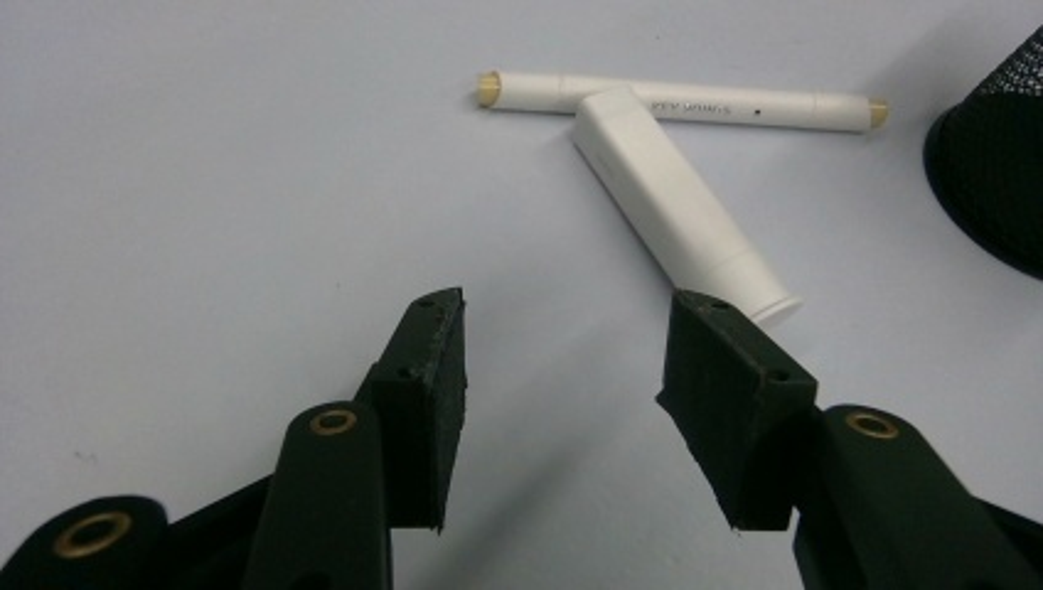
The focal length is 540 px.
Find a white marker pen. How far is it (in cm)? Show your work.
Position in the image: (512, 92)
Opposite edges: (478, 88), (885, 114)
Apparent span = √((885 - 478)² + (114 - 88)²) = 408 px
Real span ≈ 14.6 cm
Distance from the camera = focal length · real span / apparent span = 540 · 14.6 / 408 = 19.3 cm
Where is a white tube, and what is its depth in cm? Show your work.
Position in the image: (697, 242)
Opposite edges: (643, 240), (707, 190)
Apparent span = √((707 - 643)² + (240 - 190)²) = 81 px
Real span ≈ 2.3 cm
Distance from the camera = focal length · real span / apparent span = 540 · 2.3 / 81 = 15.3 cm
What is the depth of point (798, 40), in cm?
22.0
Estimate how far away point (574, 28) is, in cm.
21.5
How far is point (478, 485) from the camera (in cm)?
14.0
